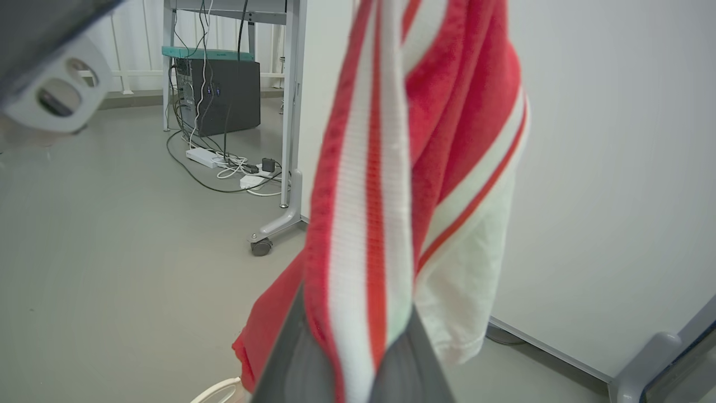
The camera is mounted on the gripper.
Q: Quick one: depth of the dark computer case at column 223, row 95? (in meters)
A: 1.77 m
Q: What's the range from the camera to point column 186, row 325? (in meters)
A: 0.63 m
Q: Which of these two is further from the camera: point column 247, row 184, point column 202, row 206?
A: Point column 247, row 184
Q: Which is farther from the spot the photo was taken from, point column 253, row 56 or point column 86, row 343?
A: Point column 253, row 56
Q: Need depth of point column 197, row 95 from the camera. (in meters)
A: 1.61 m
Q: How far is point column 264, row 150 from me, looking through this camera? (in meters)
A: 1.73 m
